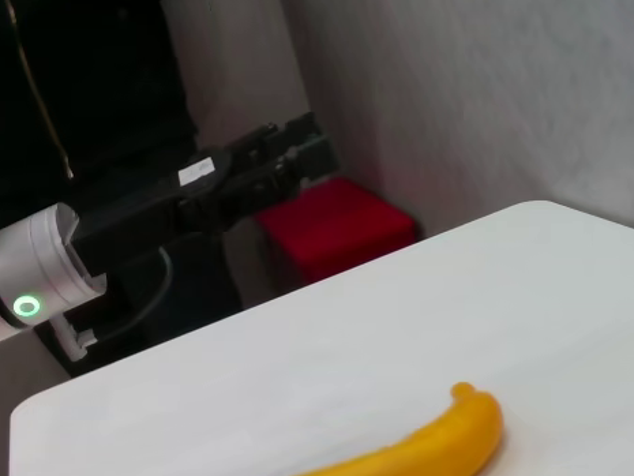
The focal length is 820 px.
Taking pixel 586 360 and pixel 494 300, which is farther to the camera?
pixel 494 300

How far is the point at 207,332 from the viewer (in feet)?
2.761

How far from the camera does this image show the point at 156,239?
1.479ft

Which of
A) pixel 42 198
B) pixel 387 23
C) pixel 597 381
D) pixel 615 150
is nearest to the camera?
pixel 597 381

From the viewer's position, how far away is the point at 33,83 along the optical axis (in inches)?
47.62

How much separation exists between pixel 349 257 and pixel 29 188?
513 mm

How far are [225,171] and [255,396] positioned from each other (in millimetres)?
301

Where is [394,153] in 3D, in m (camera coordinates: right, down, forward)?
(0.122, -0.132, 1.289)

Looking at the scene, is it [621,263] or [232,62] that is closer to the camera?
[621,263]

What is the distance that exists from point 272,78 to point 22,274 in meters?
1.170

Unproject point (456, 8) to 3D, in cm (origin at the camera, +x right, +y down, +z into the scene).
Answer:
(15.7, -26.0, 93.5)

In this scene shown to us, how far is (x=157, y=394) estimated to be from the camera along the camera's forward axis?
0.742 metres

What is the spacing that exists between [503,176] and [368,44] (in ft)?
1.138

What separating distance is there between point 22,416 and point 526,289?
0.477 m

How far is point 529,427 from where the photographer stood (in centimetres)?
55.3

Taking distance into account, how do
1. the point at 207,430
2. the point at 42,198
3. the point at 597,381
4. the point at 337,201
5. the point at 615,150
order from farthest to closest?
the point at 337,201 > the point at 42,198 > the point at 615,150 > the point at 207,430 > the point at 597,381

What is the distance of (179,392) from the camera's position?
0.736 meters

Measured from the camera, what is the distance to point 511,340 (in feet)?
2.169

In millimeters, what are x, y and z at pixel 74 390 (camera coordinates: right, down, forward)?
(-233, 147, 798)

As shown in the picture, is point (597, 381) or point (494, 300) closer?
point (597, 381)

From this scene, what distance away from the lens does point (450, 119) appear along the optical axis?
1062mm

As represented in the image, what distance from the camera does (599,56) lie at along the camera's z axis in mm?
738

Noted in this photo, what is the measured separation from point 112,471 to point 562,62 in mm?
543
